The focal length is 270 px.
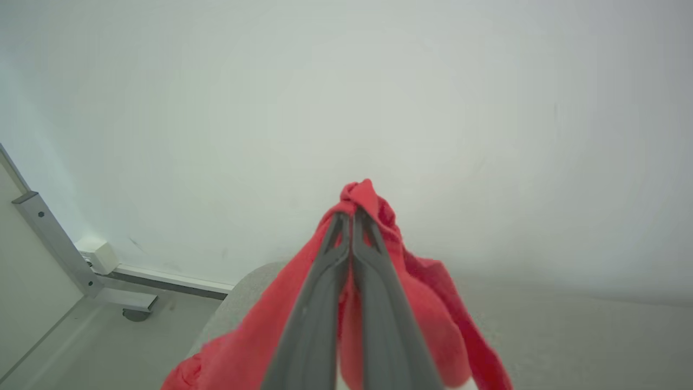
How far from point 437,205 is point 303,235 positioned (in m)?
0.268

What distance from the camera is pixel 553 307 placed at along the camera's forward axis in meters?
0.390

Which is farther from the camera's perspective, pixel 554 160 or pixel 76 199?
pixel 76 199

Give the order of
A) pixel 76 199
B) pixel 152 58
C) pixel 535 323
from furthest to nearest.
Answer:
pixel 76 199 → pixel 152 58 → pixel 535 323

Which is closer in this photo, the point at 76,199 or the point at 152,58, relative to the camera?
the point at 152,58

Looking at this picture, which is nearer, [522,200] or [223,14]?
[223,14]

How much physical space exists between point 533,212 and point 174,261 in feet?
2.568

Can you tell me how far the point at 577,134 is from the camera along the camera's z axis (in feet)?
1.228

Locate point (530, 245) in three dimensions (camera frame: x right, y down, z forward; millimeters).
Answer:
(343, 72, 473)

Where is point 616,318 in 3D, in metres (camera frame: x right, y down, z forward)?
(0.417, 0.173, 0.375)

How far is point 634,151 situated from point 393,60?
0.394 meters

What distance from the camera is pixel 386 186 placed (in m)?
0.458

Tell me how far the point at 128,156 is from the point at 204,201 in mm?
169

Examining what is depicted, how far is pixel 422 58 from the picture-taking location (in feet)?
1.182

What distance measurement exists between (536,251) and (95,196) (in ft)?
3.071

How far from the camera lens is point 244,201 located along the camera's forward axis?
516 mm

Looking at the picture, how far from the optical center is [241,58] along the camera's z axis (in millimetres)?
390

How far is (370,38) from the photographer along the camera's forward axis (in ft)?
1.173

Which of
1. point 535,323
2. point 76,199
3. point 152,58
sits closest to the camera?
point 535,323

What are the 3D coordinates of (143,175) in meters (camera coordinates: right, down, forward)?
(-0.413, -0.064, 0.520)

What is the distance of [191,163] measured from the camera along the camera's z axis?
0.491 meters

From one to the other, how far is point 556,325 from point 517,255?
0.498 feet

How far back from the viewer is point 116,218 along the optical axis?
1.944 ft
